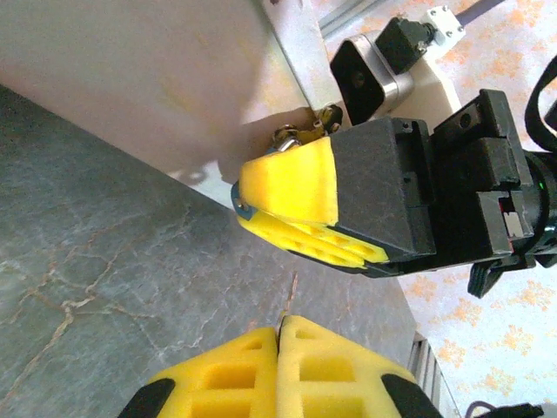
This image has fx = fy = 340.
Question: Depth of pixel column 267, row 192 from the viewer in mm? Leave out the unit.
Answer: 127

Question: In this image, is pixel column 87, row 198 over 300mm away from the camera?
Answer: No

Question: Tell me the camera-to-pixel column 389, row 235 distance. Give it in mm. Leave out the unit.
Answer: 131

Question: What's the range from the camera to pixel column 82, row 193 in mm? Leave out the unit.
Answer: 174

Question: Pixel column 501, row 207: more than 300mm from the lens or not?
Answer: No

